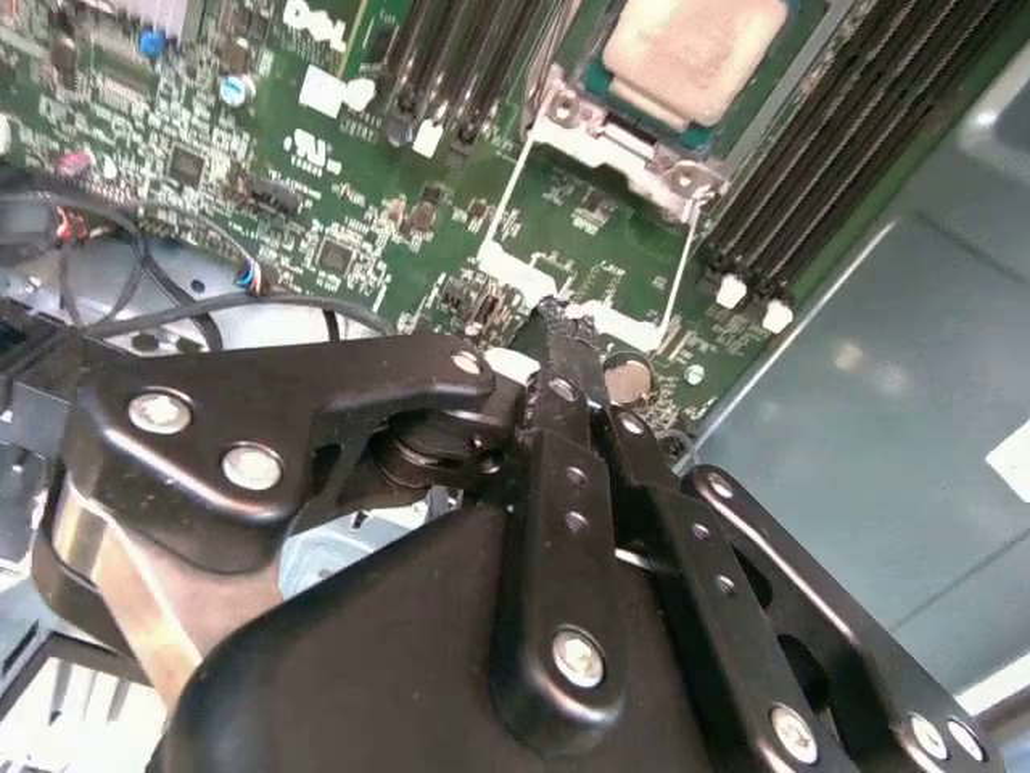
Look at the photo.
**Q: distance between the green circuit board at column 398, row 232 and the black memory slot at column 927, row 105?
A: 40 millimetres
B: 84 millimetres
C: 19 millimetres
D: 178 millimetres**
D

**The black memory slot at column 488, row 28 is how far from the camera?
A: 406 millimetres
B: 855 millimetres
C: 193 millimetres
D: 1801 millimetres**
C

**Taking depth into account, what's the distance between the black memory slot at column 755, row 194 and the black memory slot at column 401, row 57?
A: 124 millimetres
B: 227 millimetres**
A

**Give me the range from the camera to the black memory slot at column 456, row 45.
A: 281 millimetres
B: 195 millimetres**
B

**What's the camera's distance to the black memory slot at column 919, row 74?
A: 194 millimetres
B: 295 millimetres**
A

